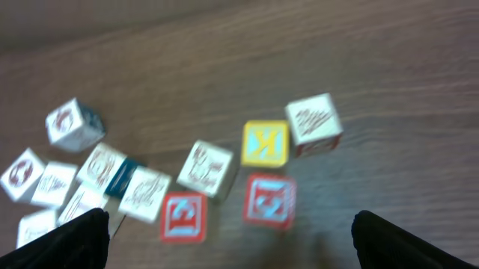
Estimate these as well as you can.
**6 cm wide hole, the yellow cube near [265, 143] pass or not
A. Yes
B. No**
A

